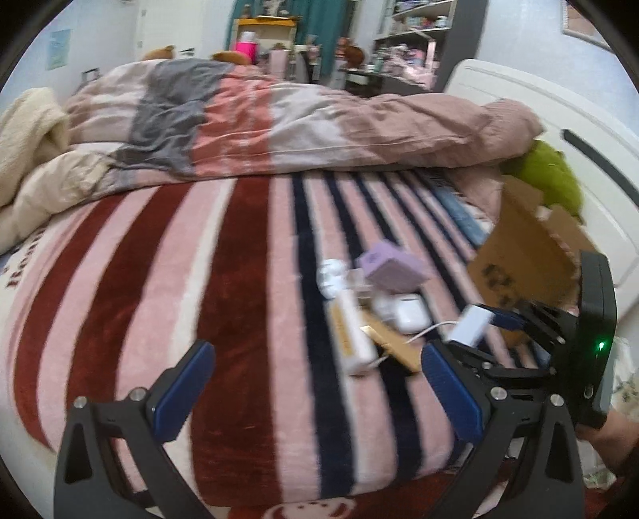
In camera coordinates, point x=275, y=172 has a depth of 45 centimetres.
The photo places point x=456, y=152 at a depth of 53 centimetres.
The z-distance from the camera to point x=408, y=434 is 18 centimetres.
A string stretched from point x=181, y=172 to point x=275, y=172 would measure 19 centimetres.
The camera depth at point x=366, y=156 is 48 centimetres.
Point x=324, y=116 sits 45 centimetres from the camera.
